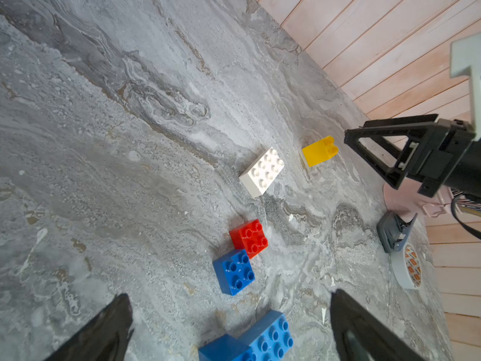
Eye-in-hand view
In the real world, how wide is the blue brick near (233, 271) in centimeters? 3.6 cm, roughly.
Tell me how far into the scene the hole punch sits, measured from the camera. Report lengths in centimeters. Somewhere near 42.8 cm.
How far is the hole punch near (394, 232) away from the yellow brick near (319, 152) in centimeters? It comes to 27.6 cm.
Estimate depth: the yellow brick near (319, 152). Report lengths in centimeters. 31.7 cm.
